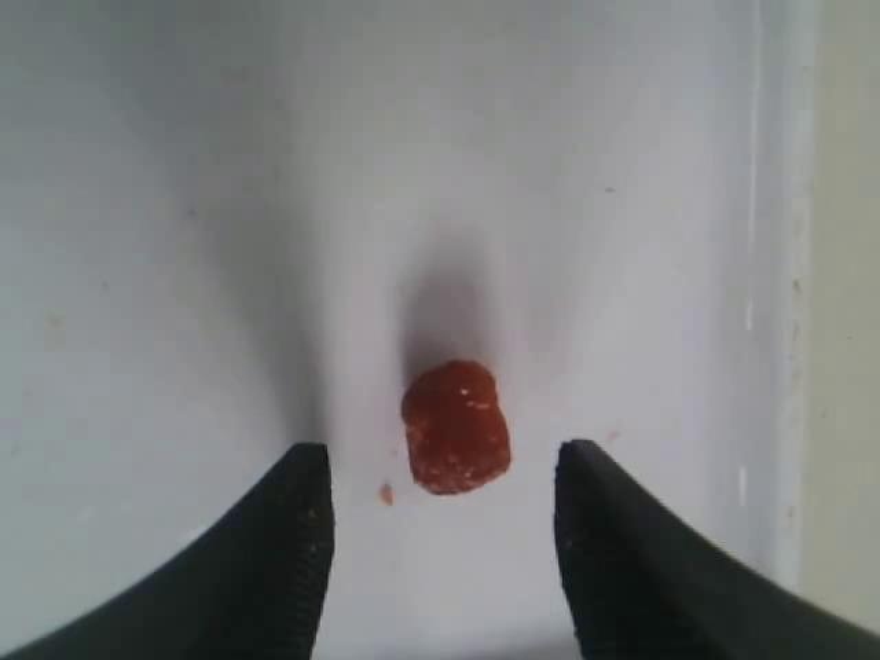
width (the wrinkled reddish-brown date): 18 mm
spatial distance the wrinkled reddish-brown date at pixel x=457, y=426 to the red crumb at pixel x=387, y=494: 28 mm
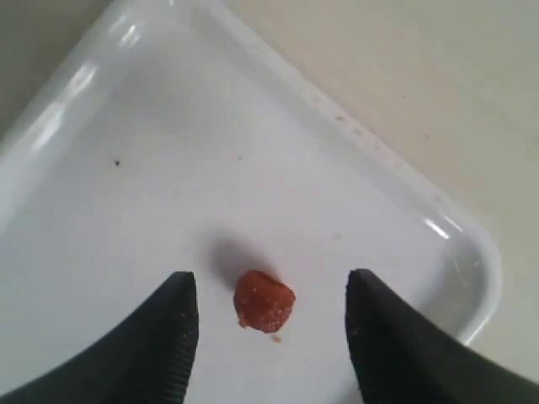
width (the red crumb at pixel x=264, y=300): 23 mm
